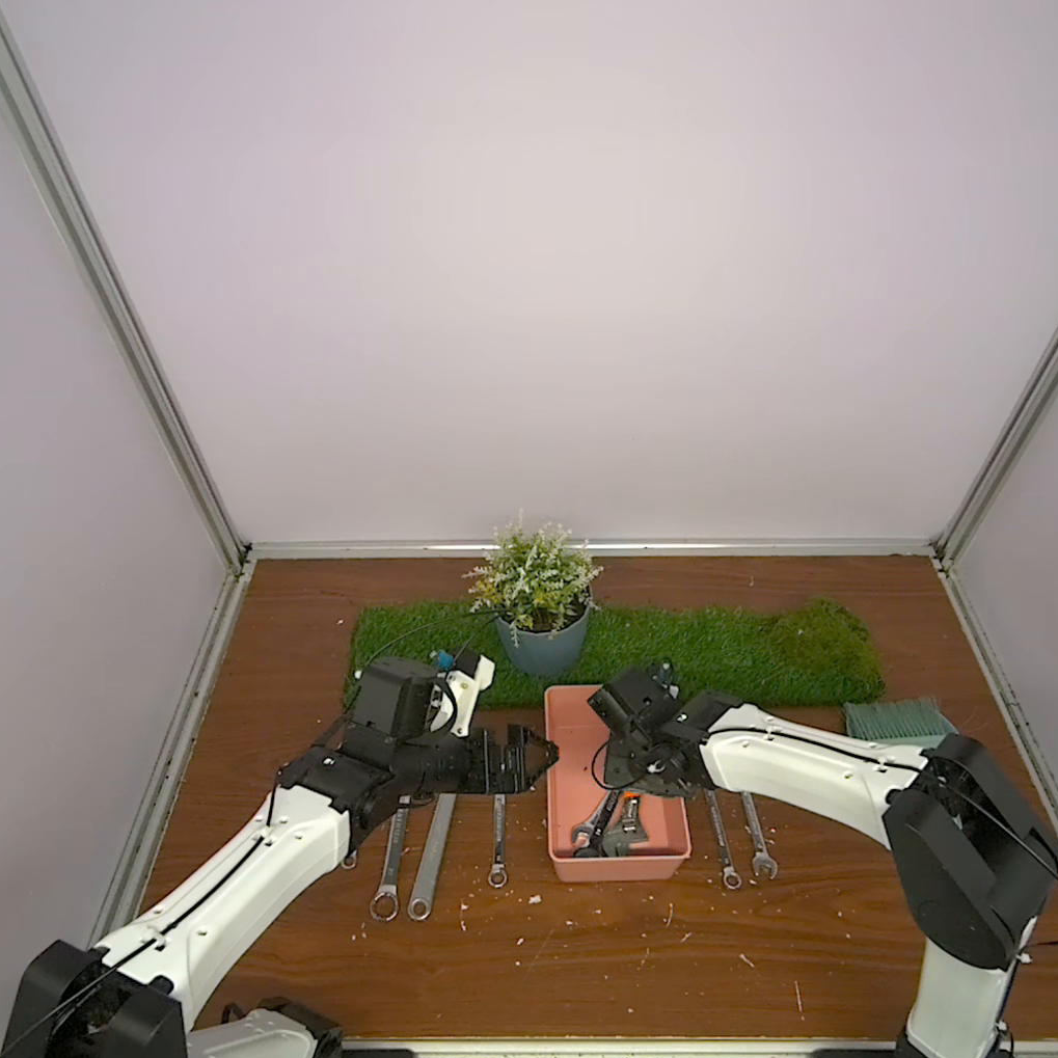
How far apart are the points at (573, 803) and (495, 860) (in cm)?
11.7
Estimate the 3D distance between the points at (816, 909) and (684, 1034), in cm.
21.0
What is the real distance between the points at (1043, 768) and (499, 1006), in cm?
79.2
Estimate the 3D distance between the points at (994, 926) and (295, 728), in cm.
83.7
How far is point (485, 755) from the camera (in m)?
0.719
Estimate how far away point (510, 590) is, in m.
0.960
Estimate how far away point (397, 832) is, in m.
0.926
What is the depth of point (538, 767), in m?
0.749
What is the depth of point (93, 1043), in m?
0.461
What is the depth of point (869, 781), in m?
0.524
